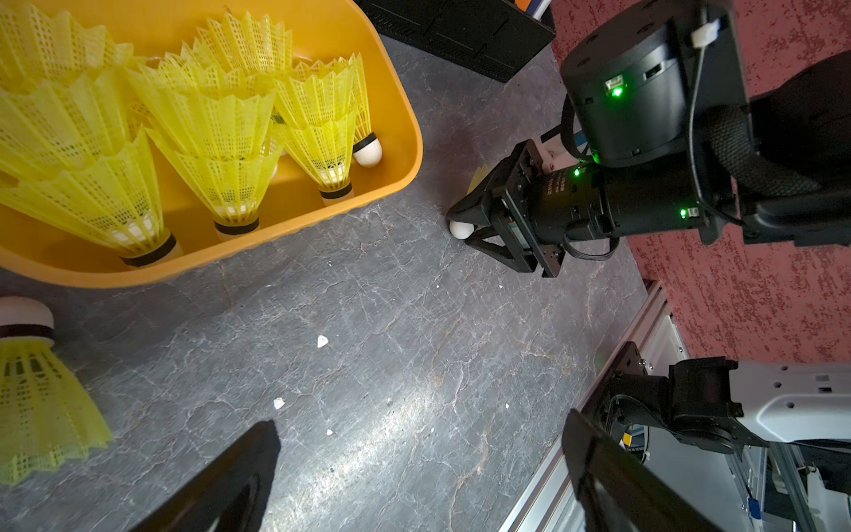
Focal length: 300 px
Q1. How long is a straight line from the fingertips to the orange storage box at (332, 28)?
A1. 289 mm.

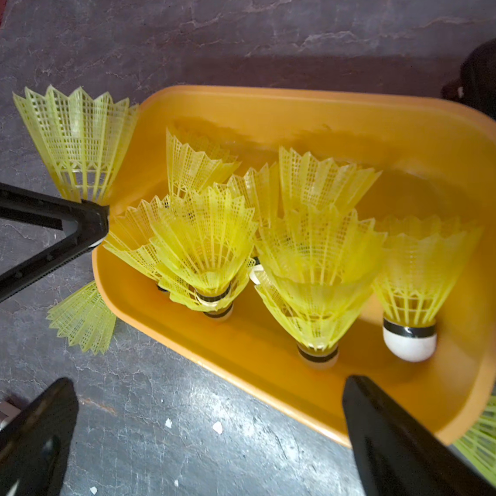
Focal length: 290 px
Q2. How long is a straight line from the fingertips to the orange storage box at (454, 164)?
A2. 171 mm.

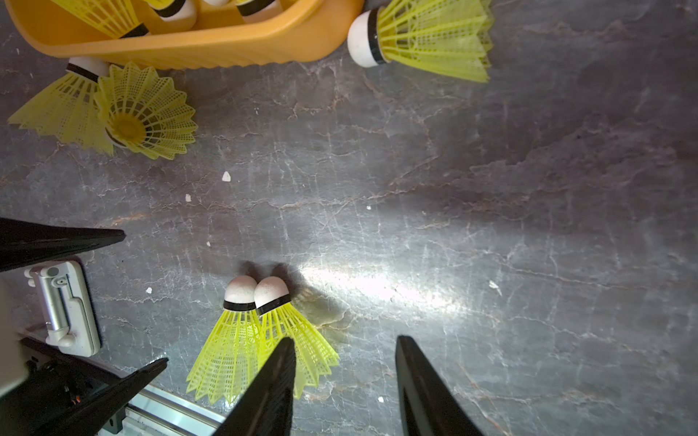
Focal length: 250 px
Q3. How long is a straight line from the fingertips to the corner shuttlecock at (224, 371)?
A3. 140 mm.

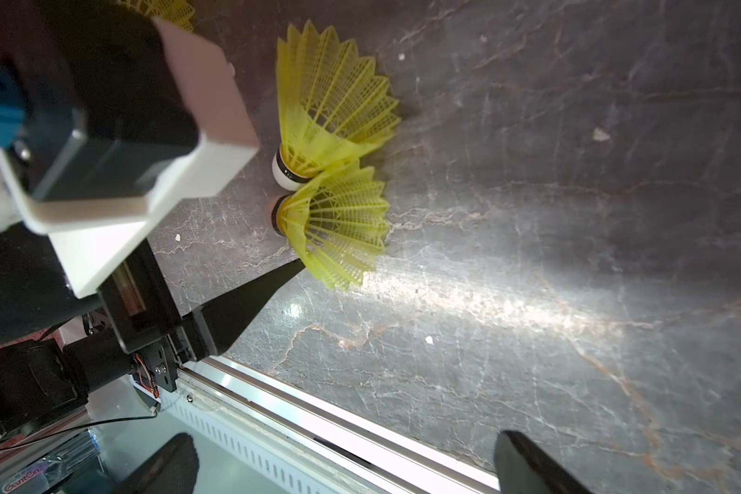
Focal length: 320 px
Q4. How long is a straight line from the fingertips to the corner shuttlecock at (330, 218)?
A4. 115 mm.

